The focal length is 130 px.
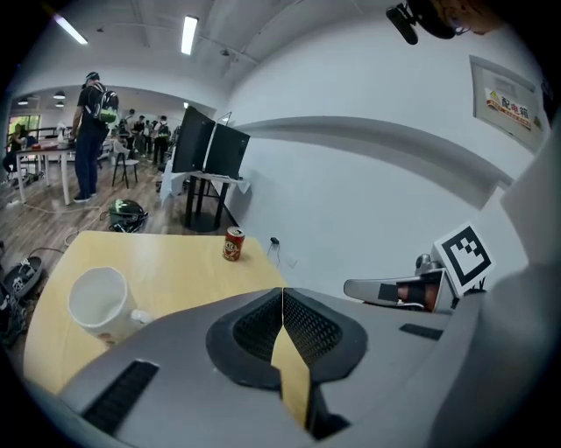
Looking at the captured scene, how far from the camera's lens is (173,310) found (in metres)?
0.18

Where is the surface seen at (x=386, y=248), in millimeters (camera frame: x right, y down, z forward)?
(575, 143, 605)

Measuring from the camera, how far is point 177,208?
1.72 m

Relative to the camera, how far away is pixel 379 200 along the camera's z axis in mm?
639

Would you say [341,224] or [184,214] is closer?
[341,224]

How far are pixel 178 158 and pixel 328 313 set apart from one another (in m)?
1.08

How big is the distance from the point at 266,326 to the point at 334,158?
101.2 centimetres

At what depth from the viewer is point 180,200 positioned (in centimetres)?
195.1

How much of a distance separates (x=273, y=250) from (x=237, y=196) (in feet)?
3.75

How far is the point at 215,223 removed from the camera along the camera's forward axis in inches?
68.75

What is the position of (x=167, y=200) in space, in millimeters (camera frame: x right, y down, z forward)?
(-1868, -367, 1787)

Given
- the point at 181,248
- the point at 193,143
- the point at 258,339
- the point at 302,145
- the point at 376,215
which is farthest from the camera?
the point at 302,145

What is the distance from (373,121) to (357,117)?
0.10m

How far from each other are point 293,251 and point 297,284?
0.28 metres

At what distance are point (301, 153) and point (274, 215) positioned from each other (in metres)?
0.63

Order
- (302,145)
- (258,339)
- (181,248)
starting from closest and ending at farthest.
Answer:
(258,339) → (181,248) → (302,145)

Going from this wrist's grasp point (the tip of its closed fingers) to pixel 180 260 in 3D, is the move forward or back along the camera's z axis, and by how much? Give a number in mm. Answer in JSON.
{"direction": "forward", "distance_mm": 177}

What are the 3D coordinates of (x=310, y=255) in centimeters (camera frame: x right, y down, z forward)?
(22.5, 24.3, 96.7)

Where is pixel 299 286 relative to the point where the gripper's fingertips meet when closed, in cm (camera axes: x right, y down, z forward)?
(14.3, 46.8, 90.2)

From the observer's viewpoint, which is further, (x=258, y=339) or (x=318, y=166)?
(x=318, y=166)

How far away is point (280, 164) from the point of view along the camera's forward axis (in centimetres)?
127.2

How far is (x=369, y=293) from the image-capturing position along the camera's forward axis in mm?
136

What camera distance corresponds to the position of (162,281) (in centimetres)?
21.8

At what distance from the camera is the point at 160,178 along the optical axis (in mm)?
2297

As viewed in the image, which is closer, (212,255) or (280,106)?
(212,255)

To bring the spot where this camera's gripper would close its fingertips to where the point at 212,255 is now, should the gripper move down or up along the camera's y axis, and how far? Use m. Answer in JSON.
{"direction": "down", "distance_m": 0.041}

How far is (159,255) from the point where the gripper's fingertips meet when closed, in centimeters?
36.1
